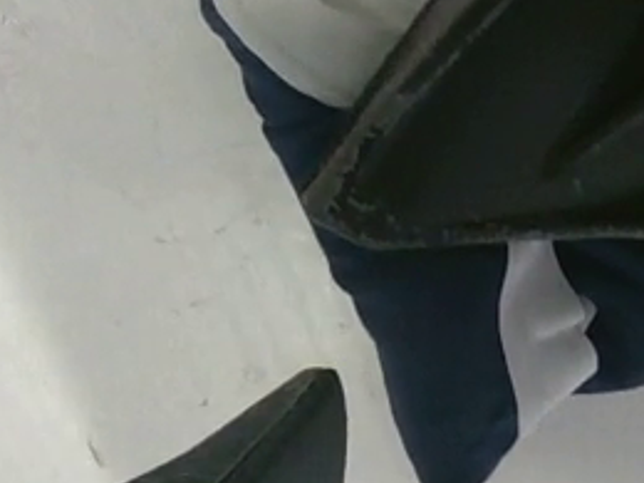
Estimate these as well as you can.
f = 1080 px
Let me check the distance from the point at <392, 229> to the point at <1, 258>. I need it in cm. 7.2 cm
Guess how far the point at <474, 266> is from the lens. I need it in cm. 15.3 cm
Work out how far the point at <3, 53> is from the point at <479, 328>. I need it in cm. 8.0 cm
